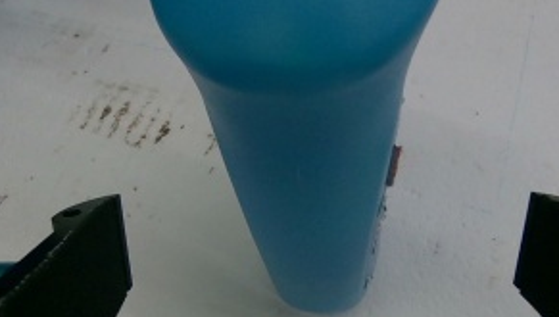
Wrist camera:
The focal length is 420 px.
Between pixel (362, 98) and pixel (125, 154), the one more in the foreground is pixel (362, 98).
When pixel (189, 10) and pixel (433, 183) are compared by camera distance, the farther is pixel (433, 183).
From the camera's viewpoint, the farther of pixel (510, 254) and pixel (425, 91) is pixel (425, 91).
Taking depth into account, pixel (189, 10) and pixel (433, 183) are 185 mm apart.
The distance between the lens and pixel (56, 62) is 302 mm.
